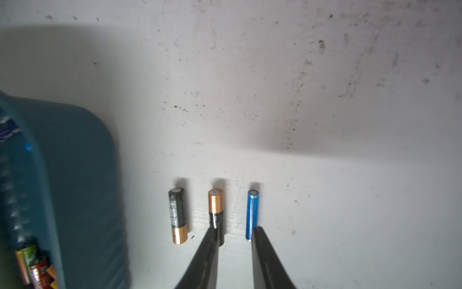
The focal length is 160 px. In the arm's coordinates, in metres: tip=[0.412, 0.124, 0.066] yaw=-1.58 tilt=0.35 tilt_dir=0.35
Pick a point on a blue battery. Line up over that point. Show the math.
Blue battery: pixel (252, 195)
Going straight down, the gripper lands at: (240, 192)
Offset right in the image ≈ 0.012 m
Offset up in the image ≈ 0.002 m
Image right, in the arm's axes = (cos(yaw), sin(yaw)) = (cos(-1.58), sin(-1.58)) = (-0.009, -1.000)
Image up, in the arm's axes = (-sin(yaw), cos(yaw)) = (1.000, -0.009)
Move = offset right × image right + offset up × image up = 0.012 × (-0.009, -1.000) + 0.002 × (1.000, -0.009) = (0.002, -0.012) m
New position = tip + move = (0.412, 0.124) + (0.002, -0.012) = (0.414, 0.112) m
Length of the move = √(0.002² + (-0.012)²) = 0.012 m
Already lined up (within 0.02 m)? 0.012 < 0.02, so yes
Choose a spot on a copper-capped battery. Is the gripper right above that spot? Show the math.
Copper-capped battery: pixel (175, 193)
Going straight down, the gripper lands at: (240, 192)
Offset right in the image ≈ -0.058 m
Offset up in the image ≈ 0.001 m
Image right, in the arm's axes = (cos(yaw), sin(yaw)) = (cos(-1.58), sin(-1.58)) = (-0.009, -1.000)
Image up, in the arm's axes = (-sin(yaw), cos(yaw)) = (1.000, -0.009)
Move = offset right × image right + offset up × image up = -0.058 × (-0.009, -1.000) + 0.001 × (1.000, -0.009) = (0.002, 0.058) m
New position = tip + move = (0.412, 0.124) + (0.002, 0.058) = (0.414, 0.182) m
Length of the move = √(0.002² + 0.058²) = 0.058 m
Lined up (within 0.02 m)? 0.058 ≥ 0.02, so no
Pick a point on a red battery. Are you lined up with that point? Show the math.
Red battery: pixel (39, 264)
Going straight down, the gripper lands at: (240, 192)
Offset right in the image ≈ -0.227 m
Offset up in the image ≈ -0.090 m
Image right, in the arm's axes = (cos(yaw), sin(yaw)) = (cos(-1.58), sin(-1.58)) = (-0.009, -1.000)
Image up, in the arm's axes = (-sin(yaw), cos(yaw)) = (1.000, -0.009)
Move = offset right × image right + offset up × image up = -0.227 × (-0.009, -1.000) + (-0.090) × (1.000, -0.009) = (-0.088, 0.228) m
New position = tip + move = (0.412, 0.124) + (-0.088, 0.228) = (0.324, 0.352) m
Length of the move = √((-0.088)² + 0.228²) = 0.244 m
Lined up (within 0.02 m)? 0.244 ≥ 0.02, so no
